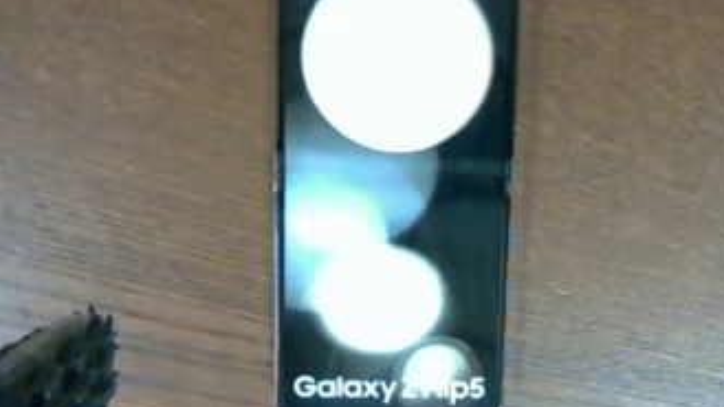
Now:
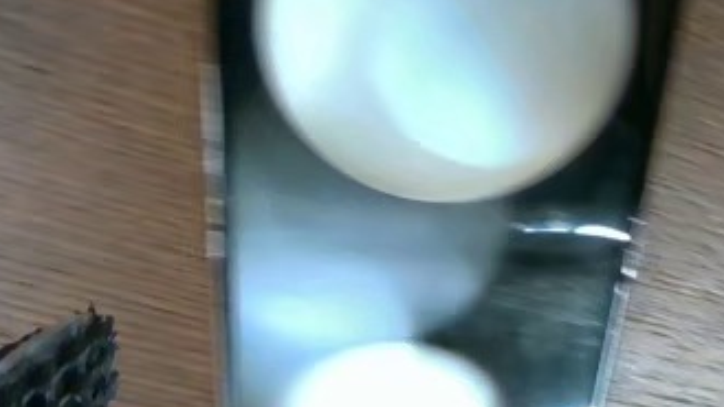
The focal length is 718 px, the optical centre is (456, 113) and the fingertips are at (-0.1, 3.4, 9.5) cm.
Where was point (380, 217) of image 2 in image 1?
[366, 163]
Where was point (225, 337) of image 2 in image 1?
[277, 251]
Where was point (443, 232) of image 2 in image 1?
[402, 172]
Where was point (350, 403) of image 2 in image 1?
[353, 288]
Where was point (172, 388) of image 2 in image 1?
[244, 291]
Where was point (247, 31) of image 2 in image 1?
[294, 59]
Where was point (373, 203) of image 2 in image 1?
[361, 155]
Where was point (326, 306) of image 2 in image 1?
[336, 222]
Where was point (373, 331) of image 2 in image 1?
[363, 237]
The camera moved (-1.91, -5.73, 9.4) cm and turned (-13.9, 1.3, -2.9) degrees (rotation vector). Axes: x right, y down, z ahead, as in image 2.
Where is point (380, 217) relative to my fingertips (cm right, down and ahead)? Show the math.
Match in image 1: (366, 163)
Lens distortion: small
Without the rotation = (366, 163) rotated by (13.9, -1.3, 2.9) degrees = (350, -18)
Disparity in y = -18 - 217 = -235 px
Pixels from centre = -18 - 113 = -131 px
Depth = (focal length * move down - pixels from centre * move ahead) / disparity = (718 * (-5.73) - (-131) * 9.4) / (-235) = (-4114.14 - (-1231.4)) / (-235) = -2882.74 / (-235) = 12.3 cm
Right of the camera = (x - centre x) * depth / focal length = (380 - 456) * 12.3 / 718 = -1.3 cm
Down from the camera = (y - centre y) * depth / focal length = (217 - 113) * 12.3 / 718 = 1.8 cm
Offset = (right, down, depth) - fingertips = (-1.3, 1.8, 12.3) - (-0.1, 3.4, 9.5) = (-1.2, -1.6, 2.8) cm
If I closed now, would that point be between the fingertips? no
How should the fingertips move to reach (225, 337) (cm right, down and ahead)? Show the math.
Match in image 1: (277, 251)
Lens distortion: small
Without the rotation = (277, 251) rotated by (13.9, -1.3, 2.9) degrees = (260, 66)
Disparity in y = 66 - 337 = -271 px
Pixels from centre = 66 - 113 = -47 px
Depth = (focal length * move down - pixels from centre * move ahead) / disparity = (718 * (-5.73) - (-47) * 9.4) / (-271) = (-4114.14 - (-441.8)) / (-271) = -3672.34 / (-271) = 13.6 cm
Right of the camera = (x - centre x) * depth / focal length = (225 - 456) * 13.6 / 718 = -4.4 cm
Down from the camera = (y - centre y) * depth / focal length = (337 - 113) * 13.6 / 718 = 4.2 cm
Offset = (right, down, depth) - fingertips = (-4.4, 4.2, 13.6) - (-0.1, 3.4, 9.5) = (-4.3, 0.8, 4.1) cm
If I closed now, would that point be between the fingertips? no
